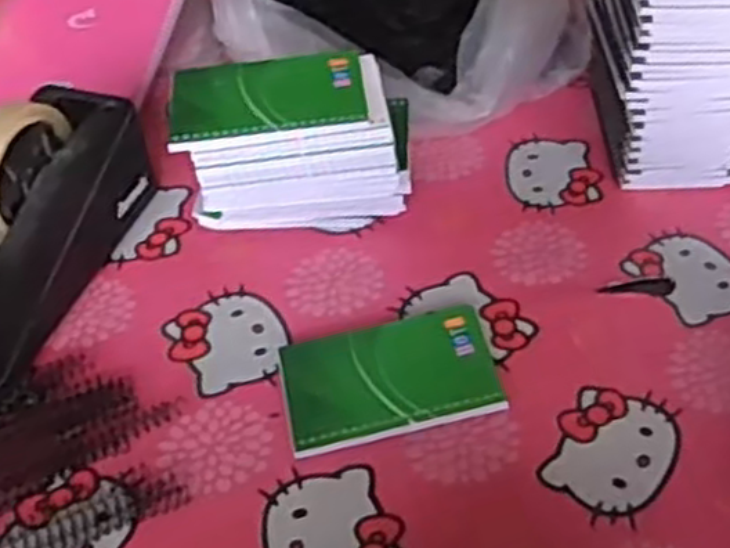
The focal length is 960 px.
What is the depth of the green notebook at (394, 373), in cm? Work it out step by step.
Endpoints: (284, 405), (492, 354)
Physical span ≈ 13.4 cm
Span in the image = √((492 - 284)² + (405 - 354)²) = 214 px
Distance from the camera = focal length · physical span / span in the image = 960 · 13.4 / 214 = 60.1 cm
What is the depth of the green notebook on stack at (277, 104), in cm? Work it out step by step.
Endpoints: (167, 116), (382, 83)
Physical span ≈ 14.7 cm
Span in the image = √((382 - 167)² + (116 - 83)²) = 218 px
Distance from the camera = focal length · physical span / span in the image = 960 · 14.7 / 218 = 64.7 cm
